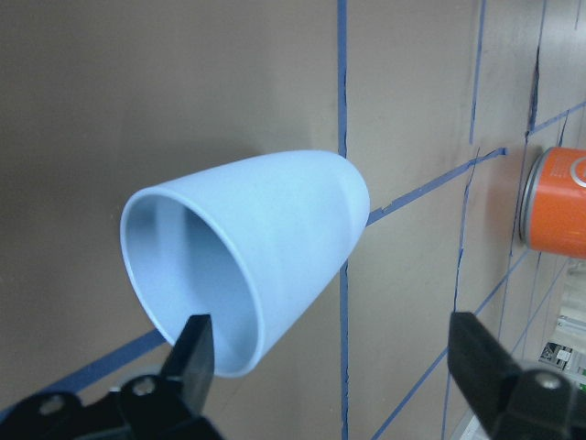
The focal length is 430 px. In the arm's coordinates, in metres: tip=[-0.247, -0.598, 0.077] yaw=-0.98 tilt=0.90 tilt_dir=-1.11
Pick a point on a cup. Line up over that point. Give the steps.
Cup: at (239, 242)
Spot straight below the gripper: (297, 308)
Offset right in the picture ≈ -0.027 m
Offset up in the picture ≈ 0.036 m
Picture right, in the arm's axes = (cos(yaw), sin(yaw)) = (cos(-0.98), sin(-0.98)) = (0.557, -0.830)
Picture up, in the arm's axes = (-sin(yaw), cos(yaw)) = (0.830, 0.557)
Move = offset right × picture right + offset up × picture up = -0.027 × (0.557, -0.830) + 0.036 × (0.830, 0.557) = (0.015, 0.042) m
Target = tip + move = (-0.247, -0.598) + (0.015, 0.042) = (-0.232, -0.556) m
Distance to move = √(0.015² + 0.042²) = 0.045 m
Lined up to begin with (within 0.02 m)? 0.045 ≥ 0.02, so no
